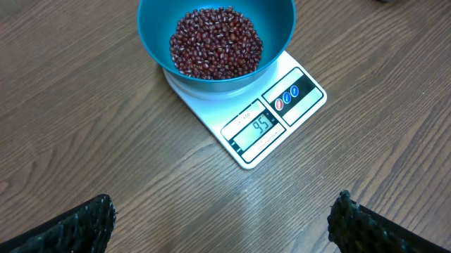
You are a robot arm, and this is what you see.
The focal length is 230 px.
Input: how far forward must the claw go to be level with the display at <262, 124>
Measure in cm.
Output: 19.1 centimetres.
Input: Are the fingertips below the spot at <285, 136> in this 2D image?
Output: Yes.
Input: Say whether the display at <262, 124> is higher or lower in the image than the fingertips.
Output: Higher.
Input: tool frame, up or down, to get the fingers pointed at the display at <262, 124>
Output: Down.
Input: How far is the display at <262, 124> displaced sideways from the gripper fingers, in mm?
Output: 46 millimetres right.
